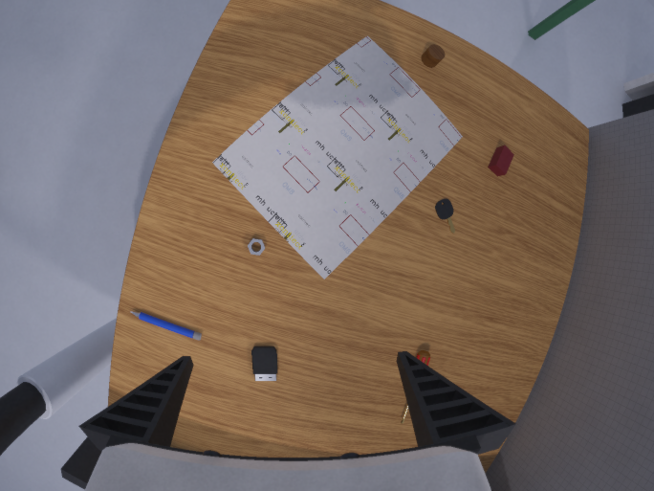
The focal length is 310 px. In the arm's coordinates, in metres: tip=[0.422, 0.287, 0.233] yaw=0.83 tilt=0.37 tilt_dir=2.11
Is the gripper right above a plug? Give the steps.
Plug: at (264, 363)
Where the gripper would land: (281, 268)
Gap right in the picture: about -0.031 m
Gap up in the picture: about -0.126 m
Picture right, in the arm's axes = (cos(yaw), sin(yaw)) = (cos(0.83), sin(0.83)) = (0.675, 0.738)
Picture up, in the arm's axes = (-sin(yaw), cos(yaw)) = (-0.738, 0.675)
Move = gap right * picture right + gap up * picture up = -0.031 * (0.675, 0.738) + (-0.126) * (-0.738, 0.675) = (0.072, -0.108) m
Target = tip + move = (0.422, 0.287) + (0.072, -0.108) = (0.494, 0.179) m
Distance to move = sqrt(0.072^2 + (-0.108)^2) = 0.130 m
Lined up (within 0.02 m)? 0.130 >= 0.02, so no
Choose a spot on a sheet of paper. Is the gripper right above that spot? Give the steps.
Sheet of paper: at (339, 154)
Where the gripper would land: (281, 268)
Gap right in the picture: about 0.081 m
Gap up in the picture: about 0.145 m
Picture right, in the arm's axes = (cos(yaw), sin(yaw)) = (cos(0.83), sin(0.83)) = (0.675, 0.738)
Picture up, in the arm's axes = (-sin(yaw), cos(yaw)) = (-0.738, 0.675)
Move = gap right * picture right + gap up * picture up = 0.081 * (0.675, 0.738) + 0.145 * (-0.738, 0.675) = (-0.052, 0.158) m
Target = tip + move = (0.422, 0.287) + (-0.052, 0.158) = (0.370, 0.445) m
Distance to move = sqrt((-0.052)^2 + 0.158^2) = 0.166 m
Lined up (within 0.02 m)? 0.166 >= 0.02, so no
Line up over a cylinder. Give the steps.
Cylinder: at (432, 55)
Where the gripper would land: (281, 268)
Gap right in the picture: about 0.227 m
Gap up in the picture: about 0.296 m
Picture right, in the arm's axes = (cos(yaw), sin(yaw)) = (cos(0.83), sin(0.83)) = (0.675, 0.738)
Picture up, in the arm's axes = (-sin(yaw), cos(yaw)) = (-0.738, 0.675)
Move = gap right * picture right + gap up * picture up = 0.227 * (0.675, 0.738) + 0.296 * (-0.738, 0.675) = (-0.065, 0.367) m
Target = tip + move = (0.422, 0.287) + (-0.065, 0.367) = (0.357, 0.654) m
Distance to move = sqrt((-0.065)^2 + 0.367^2) = 0.373 m
Already lined up (within 0.02 m)? 0.373 >= 0.02, so no
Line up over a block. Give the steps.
Block: at (501, 161)
Where the gripper would land: (281, 268)
Gap right in the picture: about 0.333 m
Gap up in the picture: about 0.140 m
Picture right, in the arm's axes = (cos(yaw), sin(yaw)) = (cos(0.83), sin(0.83)) = (0.675, 0.738)
Picture up, in the arm's axes = (-sin(yaw), cos(yaw)) = (-0.738, 0.675)
Move = gap right * picture right + gap up * picture up = 0.333 * (0.675, 0.738) + 0.140 * (-0.738, 0.675) = (0.121, 0.340) m
Target = tip + move = (0.422, 0.287) + (0.121, 0.340) = (0.543, 0.627) m
Distance to move = sqrt(0.121^2 + 0.340^2) = 0.361 m
Already lined up (within 0.02 m)? 0.361 >= 0.02, so no
